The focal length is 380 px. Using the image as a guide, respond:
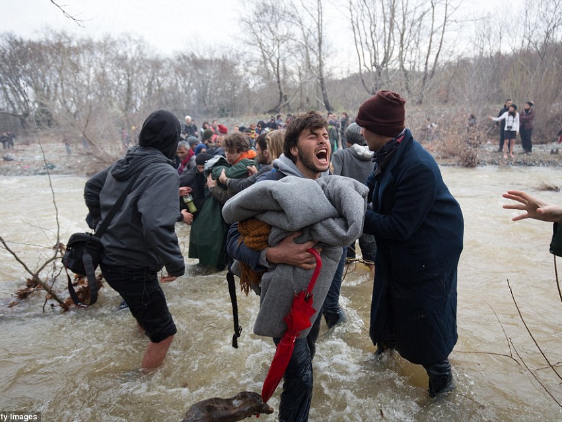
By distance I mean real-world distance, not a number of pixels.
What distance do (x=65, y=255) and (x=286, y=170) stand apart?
6.15ft

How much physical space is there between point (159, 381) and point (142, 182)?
5.12ft

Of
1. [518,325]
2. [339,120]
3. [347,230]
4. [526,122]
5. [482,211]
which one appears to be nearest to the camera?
[347,230]

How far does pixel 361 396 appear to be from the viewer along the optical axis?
2735 millimetres

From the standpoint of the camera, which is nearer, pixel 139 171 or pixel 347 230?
pixel 347 230

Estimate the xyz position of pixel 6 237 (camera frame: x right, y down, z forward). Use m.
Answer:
(-5.29, 0.50, 7.50)

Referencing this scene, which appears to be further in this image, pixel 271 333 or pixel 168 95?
pixel 168 95

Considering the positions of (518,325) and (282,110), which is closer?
(518,325)

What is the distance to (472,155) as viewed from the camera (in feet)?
41.5

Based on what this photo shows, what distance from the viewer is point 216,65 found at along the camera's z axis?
37996mm

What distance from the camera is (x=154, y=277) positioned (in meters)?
2.83

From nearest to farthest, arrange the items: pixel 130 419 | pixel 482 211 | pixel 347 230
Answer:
pixel 347 230, pixel 130 419, pixel 482 211

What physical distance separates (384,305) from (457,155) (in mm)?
12488

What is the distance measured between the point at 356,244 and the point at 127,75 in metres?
15.4

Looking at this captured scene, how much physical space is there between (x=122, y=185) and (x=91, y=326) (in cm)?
198

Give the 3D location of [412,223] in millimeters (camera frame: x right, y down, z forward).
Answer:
(724, 67, 2056)

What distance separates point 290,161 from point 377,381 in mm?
1853

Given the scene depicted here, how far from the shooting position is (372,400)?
2684 millimetres

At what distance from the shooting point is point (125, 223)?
2.67 meters

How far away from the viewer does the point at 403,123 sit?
2305 mm

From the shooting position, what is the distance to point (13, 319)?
4.16 m

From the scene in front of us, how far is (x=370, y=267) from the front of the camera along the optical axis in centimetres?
461

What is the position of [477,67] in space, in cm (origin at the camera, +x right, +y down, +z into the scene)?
(963, -699, 1816)
